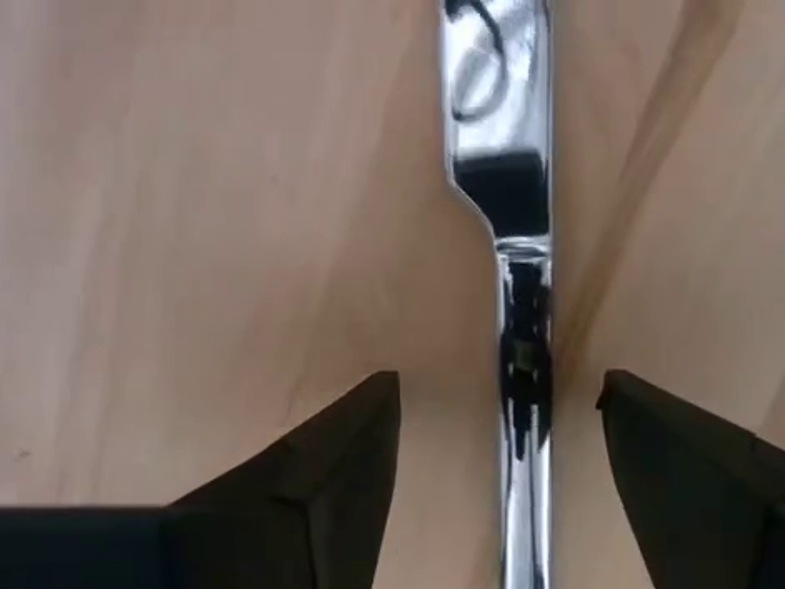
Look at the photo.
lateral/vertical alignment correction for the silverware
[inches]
0.1 inches left, then 2.7 inches up
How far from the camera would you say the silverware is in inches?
3.8 inches
